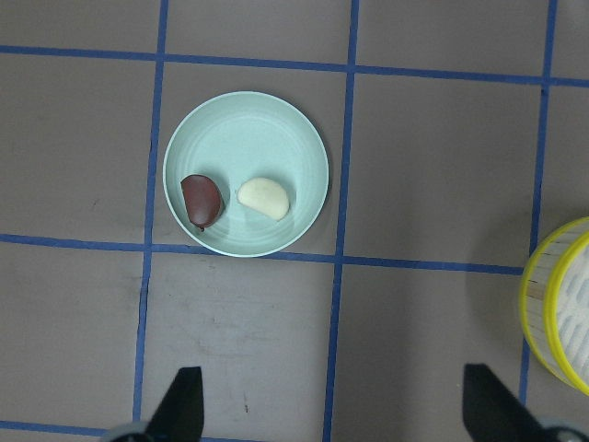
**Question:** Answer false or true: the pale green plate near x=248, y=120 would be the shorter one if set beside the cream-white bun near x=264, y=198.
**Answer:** False.

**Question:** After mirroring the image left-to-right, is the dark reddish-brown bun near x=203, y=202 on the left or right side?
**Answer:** Right.

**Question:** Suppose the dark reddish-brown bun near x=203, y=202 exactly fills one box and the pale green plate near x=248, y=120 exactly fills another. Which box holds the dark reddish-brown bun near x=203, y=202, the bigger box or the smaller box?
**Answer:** The smaller box.

